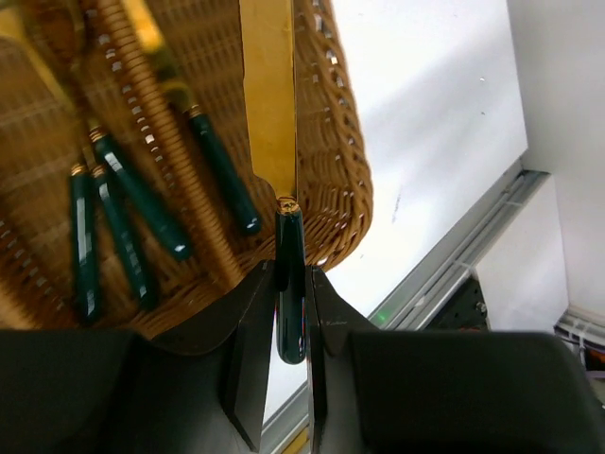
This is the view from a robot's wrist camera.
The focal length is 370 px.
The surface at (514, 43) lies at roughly 40.9 cm from the camera.
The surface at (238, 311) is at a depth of 9.3 cm.
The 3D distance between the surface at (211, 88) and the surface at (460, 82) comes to 25.8 cm.
